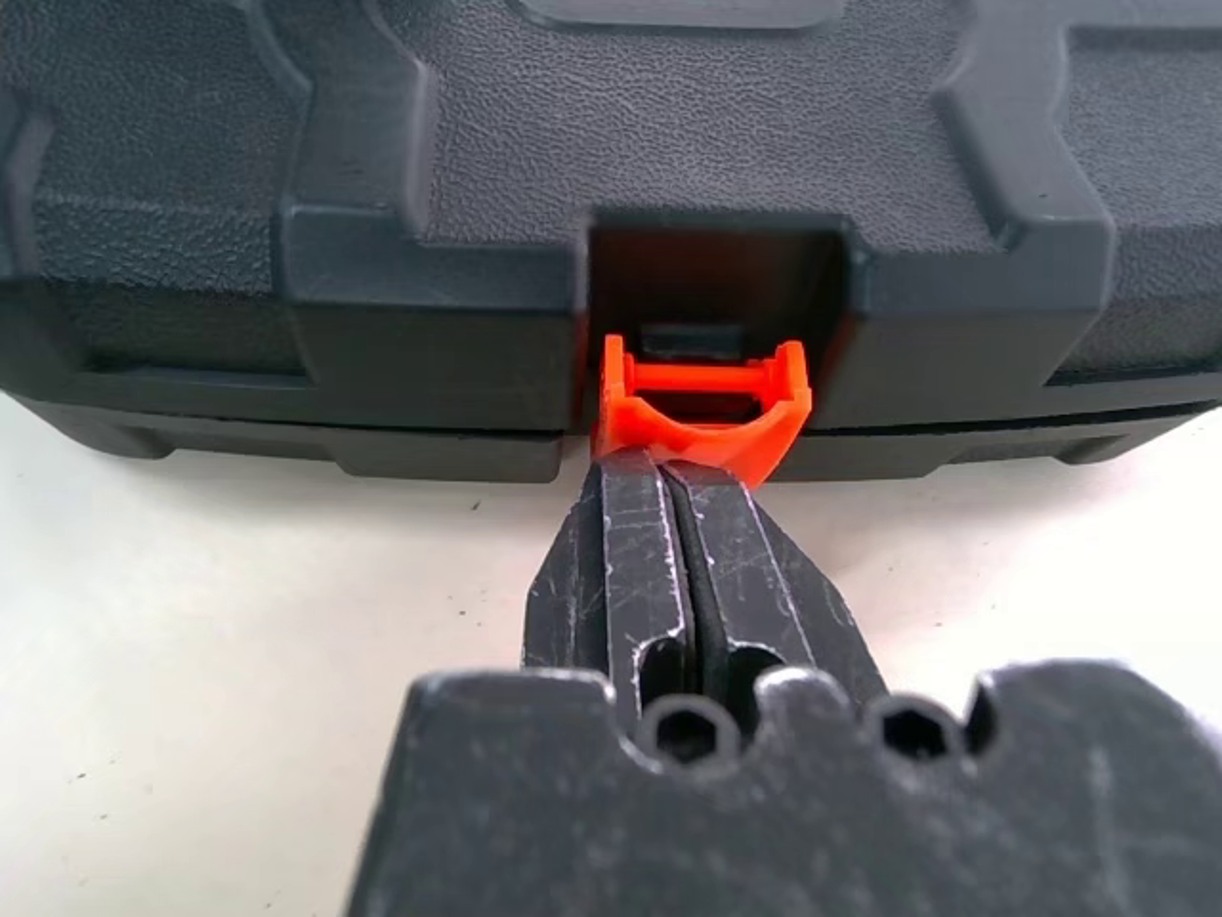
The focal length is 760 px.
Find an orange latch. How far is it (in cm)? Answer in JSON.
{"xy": [753, 447], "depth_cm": 9.7}
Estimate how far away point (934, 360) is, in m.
0.102
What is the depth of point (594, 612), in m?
0.067
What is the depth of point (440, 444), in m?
0.126
